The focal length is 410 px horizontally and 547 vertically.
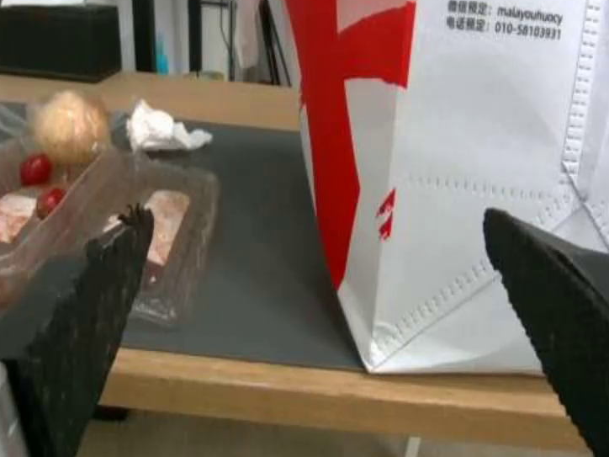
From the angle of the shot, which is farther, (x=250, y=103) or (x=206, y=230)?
(x=250, y=103)

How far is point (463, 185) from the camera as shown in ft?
0.735

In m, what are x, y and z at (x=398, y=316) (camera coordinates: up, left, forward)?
(-0.039, -0.055, 0.244)

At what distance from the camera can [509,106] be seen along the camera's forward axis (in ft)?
0.700

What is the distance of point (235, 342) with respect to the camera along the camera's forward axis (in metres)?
0.270

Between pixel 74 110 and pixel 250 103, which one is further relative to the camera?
pixel 250 103

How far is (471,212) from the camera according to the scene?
8.94 inches

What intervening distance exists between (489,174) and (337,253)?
0.097 metres

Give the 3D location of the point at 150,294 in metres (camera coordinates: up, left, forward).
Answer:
(-0.034, 0.107, 0.284)

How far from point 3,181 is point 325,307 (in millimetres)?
316

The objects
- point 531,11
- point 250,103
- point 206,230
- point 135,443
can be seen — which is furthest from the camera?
point 135,443

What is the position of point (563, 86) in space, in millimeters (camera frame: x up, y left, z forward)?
(54, -132, 211)

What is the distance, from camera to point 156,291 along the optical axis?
0.287 meters

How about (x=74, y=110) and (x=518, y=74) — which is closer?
(x=518, y=74)

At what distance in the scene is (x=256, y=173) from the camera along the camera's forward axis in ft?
1.568

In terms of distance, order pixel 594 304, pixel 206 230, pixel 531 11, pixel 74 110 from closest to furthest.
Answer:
pixel 594 304 < pixel 531 11 < pixel 206 230 < pixel 74 110

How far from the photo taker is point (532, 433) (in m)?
0.255

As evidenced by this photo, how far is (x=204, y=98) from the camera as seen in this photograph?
2.406 ft

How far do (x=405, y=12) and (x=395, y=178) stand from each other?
6.3 centimetres

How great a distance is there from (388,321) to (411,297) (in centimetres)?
1.7

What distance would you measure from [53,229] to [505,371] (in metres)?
0.328

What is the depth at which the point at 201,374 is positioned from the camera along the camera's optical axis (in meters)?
0.246

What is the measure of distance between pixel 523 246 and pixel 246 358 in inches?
7.37
